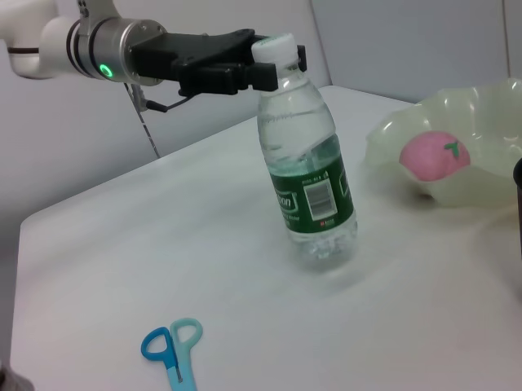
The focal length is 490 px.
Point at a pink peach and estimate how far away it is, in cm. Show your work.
Location: (435, 155)
Edges: (408, 170), (458, 141)
Apparent size = √((458 - 408)² + (170 - 141)²) = 58 px
True size ≈ 5.4 cm
Distance from the camera = focal length × true size / apparent size = 490 × 5.4 / 58 = 45.6 cm
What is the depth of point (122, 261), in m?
0.593
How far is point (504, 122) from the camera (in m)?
0.557
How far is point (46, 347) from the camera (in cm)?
48.6
